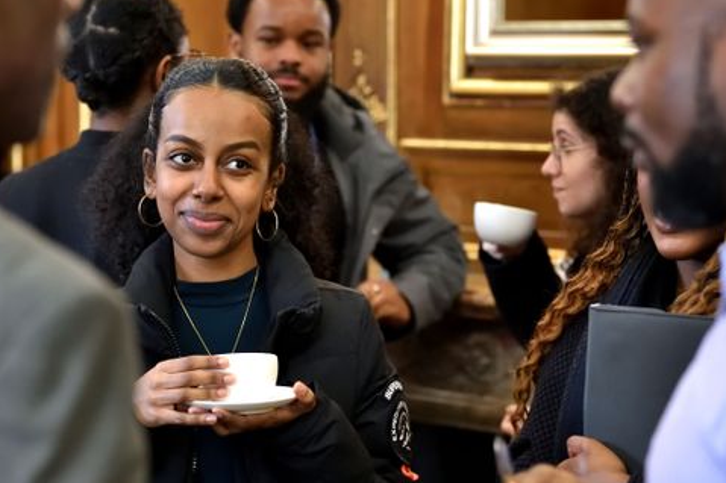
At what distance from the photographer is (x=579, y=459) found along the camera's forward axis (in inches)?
78.3

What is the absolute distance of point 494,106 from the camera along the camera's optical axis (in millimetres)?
4229

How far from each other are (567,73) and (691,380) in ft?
9.49

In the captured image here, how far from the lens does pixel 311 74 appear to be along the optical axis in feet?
11.9

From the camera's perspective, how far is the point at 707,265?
220 centimetres

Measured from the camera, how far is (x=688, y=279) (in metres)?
2.29

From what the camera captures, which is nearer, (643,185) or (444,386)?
(643,185)

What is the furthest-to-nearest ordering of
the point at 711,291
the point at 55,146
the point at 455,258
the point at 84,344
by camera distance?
the point at 55,146
the point at 455,258
the point at 711,291
the point at 84,344

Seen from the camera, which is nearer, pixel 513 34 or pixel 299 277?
pixel 299 277

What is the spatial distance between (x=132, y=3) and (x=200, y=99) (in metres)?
0.70

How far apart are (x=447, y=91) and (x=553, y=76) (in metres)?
0.33

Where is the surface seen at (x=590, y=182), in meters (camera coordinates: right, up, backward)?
(0.41, 0.11, -2.83)

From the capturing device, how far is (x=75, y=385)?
39.2 inches

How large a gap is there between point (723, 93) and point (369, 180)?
238 cm

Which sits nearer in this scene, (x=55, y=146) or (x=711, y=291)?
(x=711, y=291)

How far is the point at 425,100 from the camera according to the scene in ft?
14.2

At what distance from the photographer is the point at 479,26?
419 centimetres

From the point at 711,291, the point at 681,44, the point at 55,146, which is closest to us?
the point at 681,44

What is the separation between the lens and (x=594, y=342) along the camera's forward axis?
201 cm

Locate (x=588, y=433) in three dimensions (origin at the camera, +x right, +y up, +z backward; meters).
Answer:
(0.30, -0.25, -2.06)

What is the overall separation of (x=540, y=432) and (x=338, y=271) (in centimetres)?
123

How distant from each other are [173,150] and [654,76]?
3.92 ft

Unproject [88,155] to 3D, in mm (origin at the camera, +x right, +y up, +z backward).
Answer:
(-505, 159, -2844)
